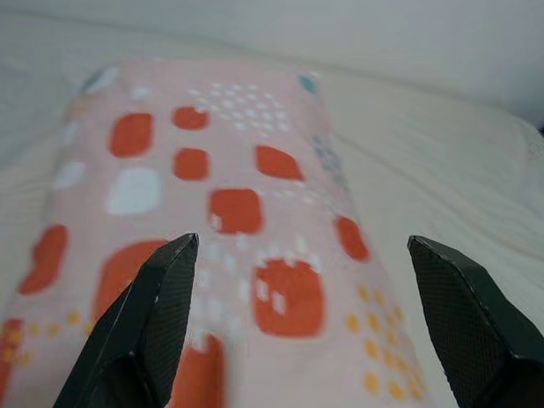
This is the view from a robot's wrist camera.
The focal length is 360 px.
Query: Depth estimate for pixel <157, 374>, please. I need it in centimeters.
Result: ~7.6 cm.
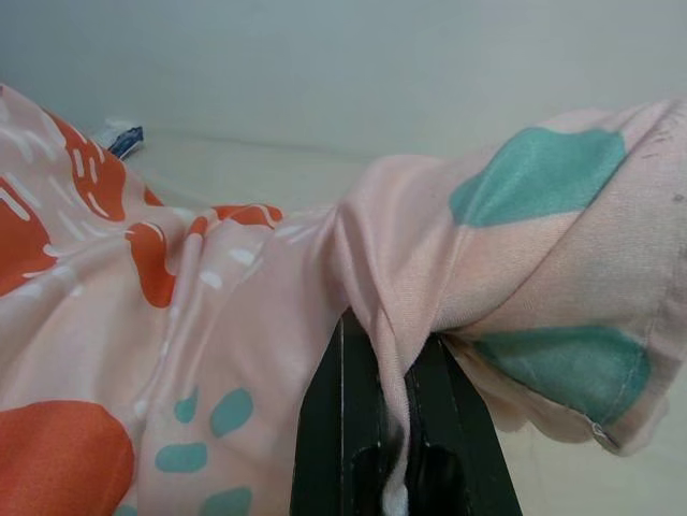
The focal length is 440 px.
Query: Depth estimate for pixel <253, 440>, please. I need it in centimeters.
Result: ~10.6 cm.
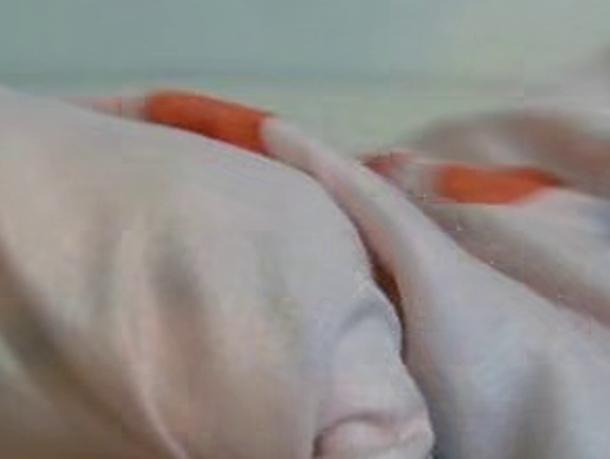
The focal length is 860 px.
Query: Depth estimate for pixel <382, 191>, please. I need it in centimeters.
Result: ~11.1 cm.
